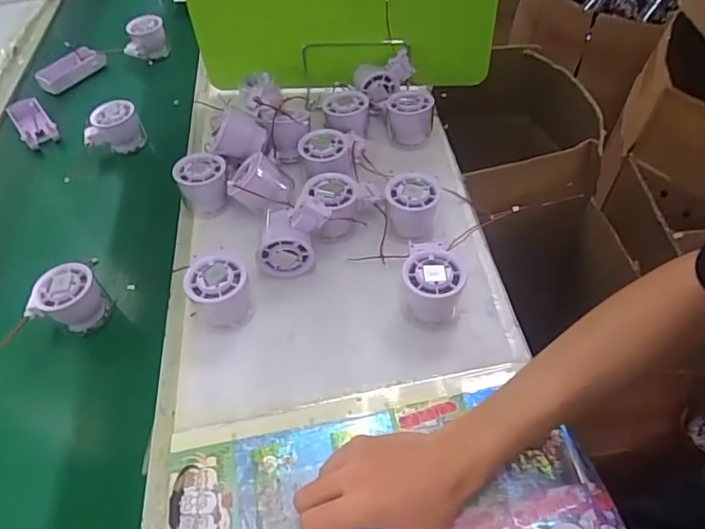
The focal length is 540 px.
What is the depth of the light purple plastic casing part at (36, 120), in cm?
79.4
